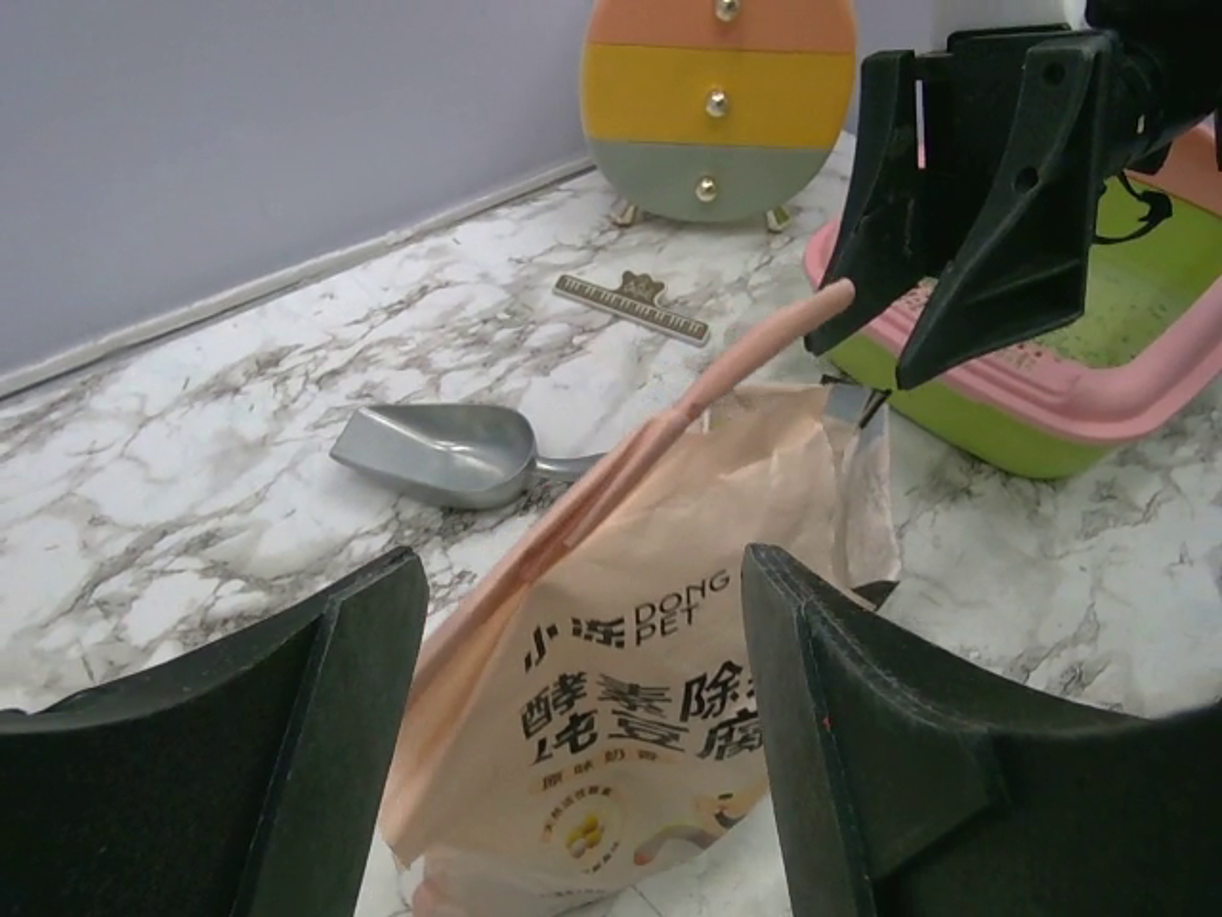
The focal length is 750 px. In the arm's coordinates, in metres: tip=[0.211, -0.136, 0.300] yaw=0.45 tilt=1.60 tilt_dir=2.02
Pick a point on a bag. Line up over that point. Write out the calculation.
Bag: at (579, 753)
Going straight down, the gripper lands at: (587, 788)
Offset right in the image ≈ -0.002 m
Offset up in the image ≈ 0.004 m
Image right, in the arm's axes = (cos(yaw), sin(yaw)) = (cos(0.45), sin(0.45)) = (0.900, 0.435)
Image up, in the arm's axes = (-sin(yaw), cos(yaw)) = (-0.435, 0.900)
Move = offset right * image right + offset up * image up = -0.002 * (0.900, 0.435) + 0.004 * (-0.435, 0.900) = (-0.004, 0.003) m
Goal = tip + move = (0.211, -0.136) + (-0.004, 0.003) = (0.207, -0.133) m
Distance to move = sqrt((-0.004)^2 + 0.003^2) = 0.005 m
Already lined up (within 0.02 m)? 0.005 < 0.02, so yes
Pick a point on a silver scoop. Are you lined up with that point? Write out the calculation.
Silver scoop: at (461, 457)
Going straight down, the gripper lands at: (587, 788)
Offset right in the image ≈ -0.096 m
Offset up in the image ≈ 0.275 m
Image right, in the arm's axes = (cos(yaw), sin(yaw)) = (cos(0.45), sin(0.45)) = (0.900, 0.435)
Image up, in the arm's axes = (-sin(yaw), cos(yaw)) = (-0.435, 0.900)
Move = offset right * image right + offset up * image up = -0.096 * (0.900, 0.435) + 0.275 * (-0.435, 0.900) = (-0.206, 0.206) m
Goal = tip + move = (0.211, -0.136) + (-0.206, 0.206) = (0.005, 0.070) m
Distance to move = sqrt((-0.206)^2 + 0.206^2) = 0.291 m
Lined up (within 0.02 m)? 0.291 >= 0.02, so no
